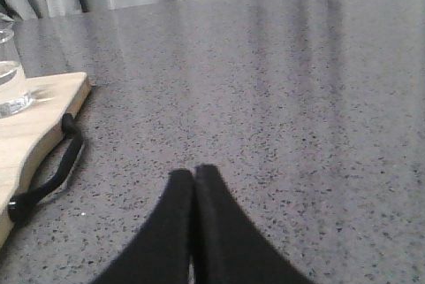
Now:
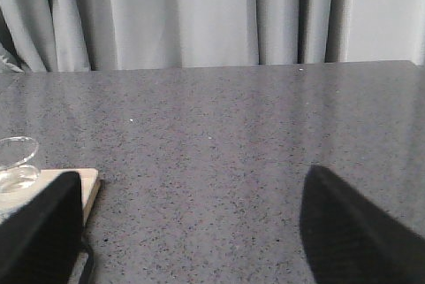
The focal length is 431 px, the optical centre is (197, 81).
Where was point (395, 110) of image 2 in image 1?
[403, 2]
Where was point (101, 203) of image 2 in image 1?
[92, 102]
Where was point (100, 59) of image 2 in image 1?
[91, 2]
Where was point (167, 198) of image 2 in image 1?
[162, 91]
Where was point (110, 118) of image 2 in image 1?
[102, 42]
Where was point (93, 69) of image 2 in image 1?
[85, 11]
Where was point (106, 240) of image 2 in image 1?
[97, 127]
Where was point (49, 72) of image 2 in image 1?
[41, 18]
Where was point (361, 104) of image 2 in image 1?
[367, 2]
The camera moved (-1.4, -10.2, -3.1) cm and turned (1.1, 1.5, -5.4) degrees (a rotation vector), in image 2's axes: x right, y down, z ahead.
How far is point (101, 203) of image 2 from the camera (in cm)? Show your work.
Same point in image 1: (92, 102)
Lens distortion: small
Without the rotation = (92, 102) rotated by (-1.1, -1.5, 5.4) degrees = (78, 100)
Shift in y = 100 - 203 = -103 px
Pixels from centre = 100 - 81 = 19 px
Depth = (focal length * move down - pixels from centre * move ahead) / shift = (431 * (-10.2) - 19 * (-3.1)) / (-103) = (-4396.2 - (-58.9)) / (-103) = -4337.3 / (-103) = 42.1 cm
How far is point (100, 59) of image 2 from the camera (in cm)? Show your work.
Same point in image 1: (91, 2)
Lens distortion: small
Without the rotation = (91, 2) rotated by (-1.1, -1.5, 5.4) degrees = (87, 0)
Shift in y = 0 - 59 = -59 px
Pixels from centre = 0 - 81 = -81 px
Depth = (focal length * move down - pixels from centre * move ahead) / shift = (431 * (-10.2) - (-81) * (-3.1)) / (-59) = (-4396.2 - 251.1) / (-59) = -4647.3 / (-59) = 78.8 cm
